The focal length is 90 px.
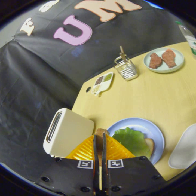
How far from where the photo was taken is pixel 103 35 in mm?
465

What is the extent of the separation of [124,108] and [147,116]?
102 millimetres

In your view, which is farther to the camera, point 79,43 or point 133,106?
point 79,43

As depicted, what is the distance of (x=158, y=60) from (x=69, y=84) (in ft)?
2.830

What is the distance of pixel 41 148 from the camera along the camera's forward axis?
0.564m

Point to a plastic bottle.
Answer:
(192,42)

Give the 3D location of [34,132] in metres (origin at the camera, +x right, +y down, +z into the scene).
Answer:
(-0.570, 0.345, 0.581)

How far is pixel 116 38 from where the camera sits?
46.5 centimetres

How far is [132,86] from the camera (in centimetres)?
35.9

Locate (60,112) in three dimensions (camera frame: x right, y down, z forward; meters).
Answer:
(-0.146, 0.060, 0.317)

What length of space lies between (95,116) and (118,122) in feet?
0.541

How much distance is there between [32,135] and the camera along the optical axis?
0.562m

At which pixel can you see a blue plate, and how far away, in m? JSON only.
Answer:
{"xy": [146, 126], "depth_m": 0.208}

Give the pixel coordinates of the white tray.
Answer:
(192, 145)

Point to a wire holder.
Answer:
(126, 68)

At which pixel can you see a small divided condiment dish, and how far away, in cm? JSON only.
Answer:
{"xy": [103, 83], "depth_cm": 52.0}

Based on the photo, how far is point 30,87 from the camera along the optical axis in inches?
26.54

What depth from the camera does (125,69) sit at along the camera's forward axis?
1.175 feet

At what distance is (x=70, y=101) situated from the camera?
0.894 metres

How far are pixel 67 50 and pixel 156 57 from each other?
0.672 metres

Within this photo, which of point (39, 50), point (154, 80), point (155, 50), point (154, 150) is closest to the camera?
point (154, 150)

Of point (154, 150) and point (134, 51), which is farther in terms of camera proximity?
point (134, 51)

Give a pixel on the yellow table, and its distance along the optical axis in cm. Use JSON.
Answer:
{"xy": [169, 95], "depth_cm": 21.5}
